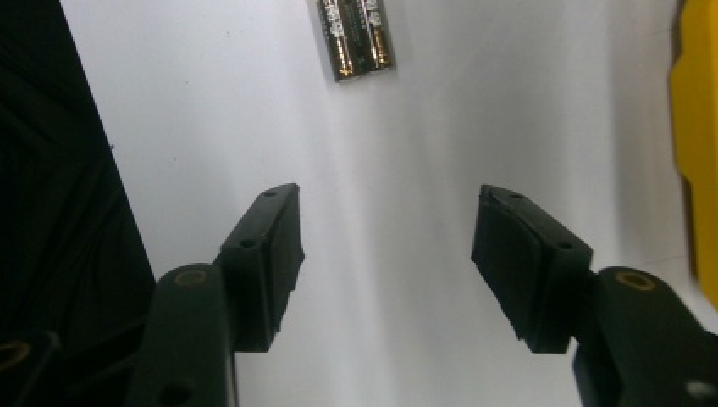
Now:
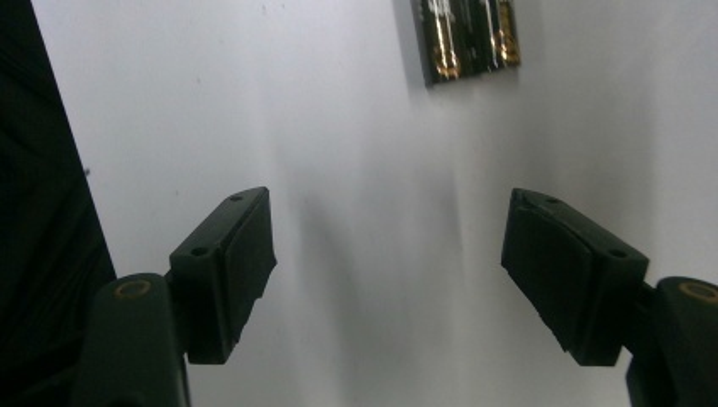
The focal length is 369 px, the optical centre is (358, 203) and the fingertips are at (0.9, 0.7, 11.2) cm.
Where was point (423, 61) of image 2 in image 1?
[332, 65]
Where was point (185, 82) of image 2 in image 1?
[178, 84]
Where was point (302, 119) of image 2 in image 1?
[258, 111]
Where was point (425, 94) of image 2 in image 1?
[336, 86]
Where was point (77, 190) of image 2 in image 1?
[86, 174]
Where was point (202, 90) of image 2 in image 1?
[190, 90]
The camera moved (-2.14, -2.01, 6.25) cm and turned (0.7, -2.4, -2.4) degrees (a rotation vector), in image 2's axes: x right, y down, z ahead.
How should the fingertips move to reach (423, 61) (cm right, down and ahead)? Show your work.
Match in image 1: (332, 65)
Lens distortion: small
With the camera's turn undone = (332, 65) rotated by (-0.7, 2.4, 2.4) degrees = (353, 70)
Parallax in x = 353 - 423 = -70 px
Pixels from centre = 353 - 358 = -5 px
Depth = (focal length * move right - pixels from centre * move ahead) / parallax = (369 * (-2.14) - (-5) * 6.25) / (-70) = (-789.66 - (-31.25)) / (-70) = -758.41 / (-70) = 10.8 cm
Right of the camera = (x - centre x) * depth / focal length = (423 - 358) * 10.8 / 369 = 1.9 cm
Down from the camera = (y - centre y) * depth / focal length = (61 - 203) * 10.8 / 369 = -4.2 cm
Offset = (right, down, depth) - fingertips = (1.9, -4.2, 10.8) - (0.9, 0.7, 11.2) = (1.0, -4.9, -0.4) cm
Is that point where the fingertips would close? no
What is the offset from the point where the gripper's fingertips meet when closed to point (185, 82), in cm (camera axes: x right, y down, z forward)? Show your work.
Match in image 1: (178, 84)
Lens distortion: small
With the camera's turn undone = (178, 84) rotated by (-0.7, 2.4, 2.4) degrees = (202, 84)
Parallax in x = 202 - 185 = 17 px
Pixels from centre = 202 - 358 = -156 px
Depth = (focal length * move right - pixels from centre * move ahead) / parallax = (369 * (-2.14) - (-156) * 6.25) / 17 = (-789.66 - (-975)) / 17 = 185.34 / 17 = 10.9 cm
Right of the camera = (x - centre x) * depth / focal length = (185 - 358) * 10.9 / 369 = -5.1 cm
Down from the camera = (y - centre y) * depth / focal length = (82 - 203) * 10.9 / 369 = -3.6 cm
Offset = (right, down, depth) - fingertips = (-5.1, -3.6, 10.9) - (0.9, 0.7, 11.2) = (-6.0, -4.3, -0.3) cm
Is that point where the fingertips would close? no
